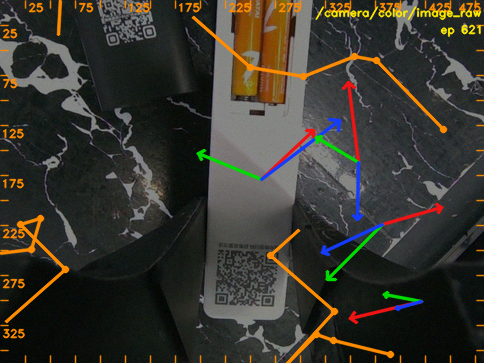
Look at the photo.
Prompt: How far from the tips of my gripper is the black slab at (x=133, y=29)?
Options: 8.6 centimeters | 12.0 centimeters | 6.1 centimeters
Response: 8.6 centimeters

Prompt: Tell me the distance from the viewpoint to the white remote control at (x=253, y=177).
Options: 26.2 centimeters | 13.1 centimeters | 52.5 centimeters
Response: 13.1 centimeters

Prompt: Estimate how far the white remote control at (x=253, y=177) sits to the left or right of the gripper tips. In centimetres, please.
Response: 0.2 centimeters to the right

